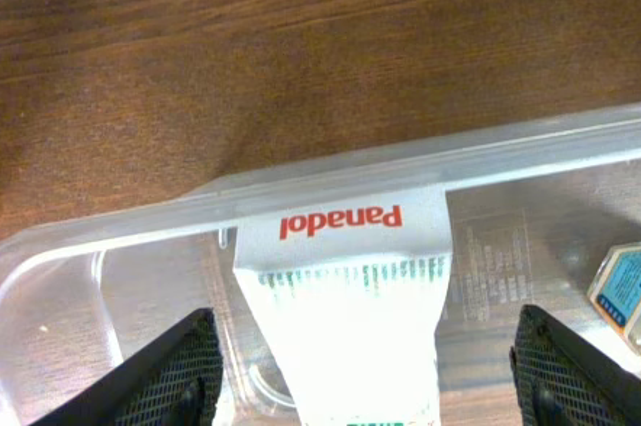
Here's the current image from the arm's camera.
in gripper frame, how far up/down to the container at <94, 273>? 5.7 cm down
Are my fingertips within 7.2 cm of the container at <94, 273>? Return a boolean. False
